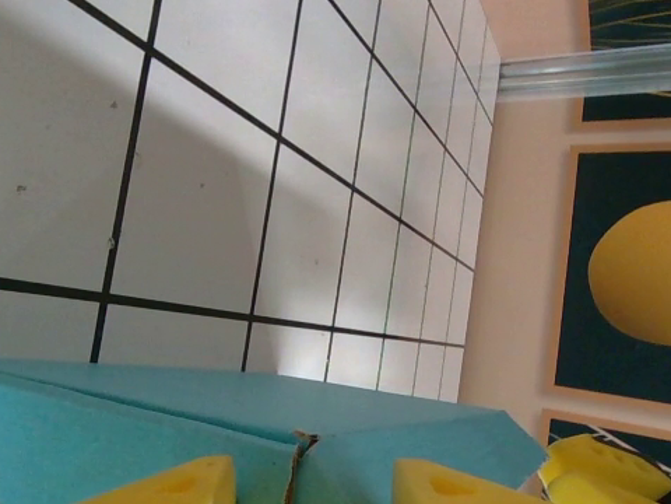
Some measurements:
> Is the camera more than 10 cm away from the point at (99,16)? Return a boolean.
true
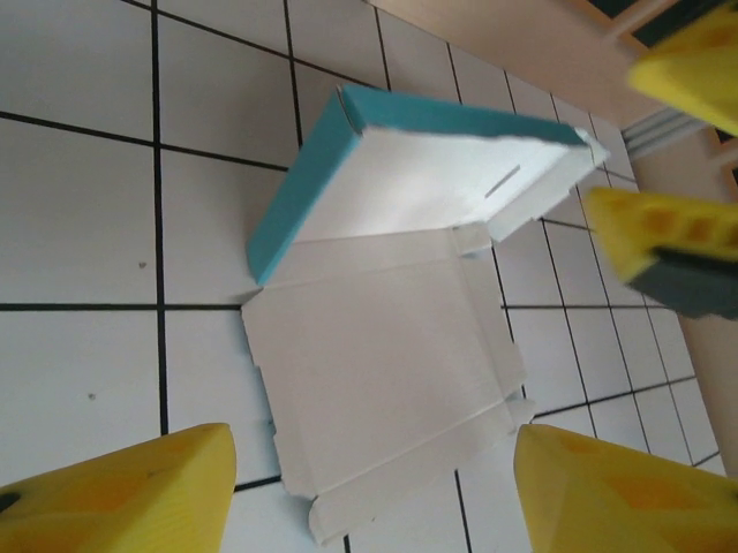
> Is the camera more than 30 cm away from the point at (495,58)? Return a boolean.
true
